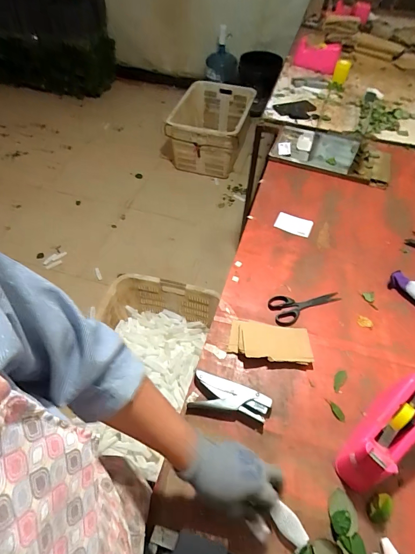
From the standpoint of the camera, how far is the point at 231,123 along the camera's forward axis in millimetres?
2594

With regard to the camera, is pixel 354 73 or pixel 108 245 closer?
pixel 354 73

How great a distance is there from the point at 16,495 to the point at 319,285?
2.415 ft

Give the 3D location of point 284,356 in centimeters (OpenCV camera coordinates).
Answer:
(15.5, 16.1, 68.2)

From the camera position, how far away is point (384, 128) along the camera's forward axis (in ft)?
4.219

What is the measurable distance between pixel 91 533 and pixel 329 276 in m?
0.720

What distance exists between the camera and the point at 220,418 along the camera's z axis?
623mm

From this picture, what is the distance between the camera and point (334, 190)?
104.6cm

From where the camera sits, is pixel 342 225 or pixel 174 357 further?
pixel 174 357

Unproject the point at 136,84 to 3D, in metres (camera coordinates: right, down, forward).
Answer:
(-0.521, -1.422, 2.491)

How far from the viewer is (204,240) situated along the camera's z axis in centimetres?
204.0

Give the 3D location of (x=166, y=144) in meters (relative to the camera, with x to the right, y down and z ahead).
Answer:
(-0.270, -0.883, 2.249)

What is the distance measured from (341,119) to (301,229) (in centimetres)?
72.6

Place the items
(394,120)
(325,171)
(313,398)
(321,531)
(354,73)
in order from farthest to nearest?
1. (354,73)
2. (394,120)
3. (325,171)
4. (313,398)
5. (321,531)

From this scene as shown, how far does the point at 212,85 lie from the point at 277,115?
4.167 ft

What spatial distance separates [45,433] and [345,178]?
3.594ft

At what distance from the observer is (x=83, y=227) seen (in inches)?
79.61

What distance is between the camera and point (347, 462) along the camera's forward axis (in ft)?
1.761

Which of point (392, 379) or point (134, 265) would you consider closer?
point (392, 379)

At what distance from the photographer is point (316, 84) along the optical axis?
1.474 meters

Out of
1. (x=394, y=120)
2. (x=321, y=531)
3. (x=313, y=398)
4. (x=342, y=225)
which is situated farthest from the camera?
(x=394, y=120)

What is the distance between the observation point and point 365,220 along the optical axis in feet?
3.162

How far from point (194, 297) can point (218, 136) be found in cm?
117.7
